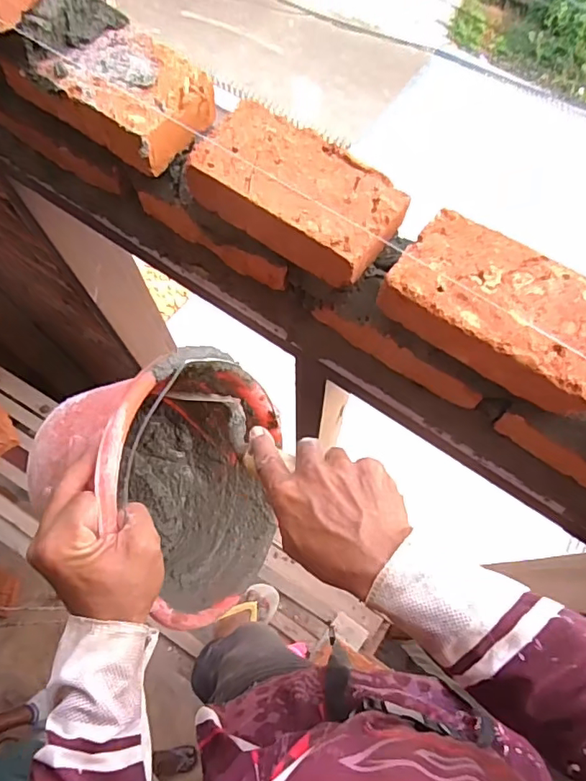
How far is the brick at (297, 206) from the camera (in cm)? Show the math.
Edge pixels: (199, 141), (379, 254)
Physical size: about 19.8 cm
Size in the image = sqrt((379 - 199)^2 + (254 - 141)^2) = 213 px
Focal length: about 530 px
Depth = focal length * physical size / size in the image = 530 * 19.8 / 213 = 49.3 cm
